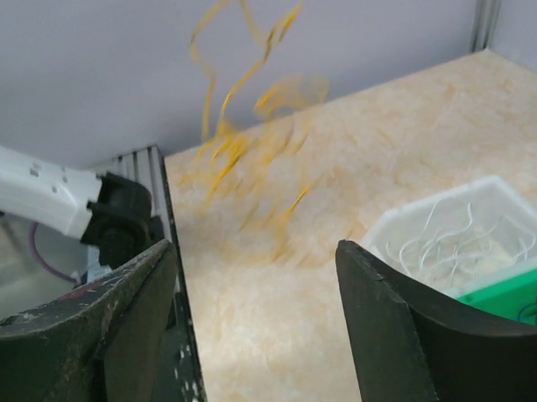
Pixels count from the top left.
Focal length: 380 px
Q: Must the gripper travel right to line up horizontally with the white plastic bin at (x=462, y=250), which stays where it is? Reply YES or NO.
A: YES
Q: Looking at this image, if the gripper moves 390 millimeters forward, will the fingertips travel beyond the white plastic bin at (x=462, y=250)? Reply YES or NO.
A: YES
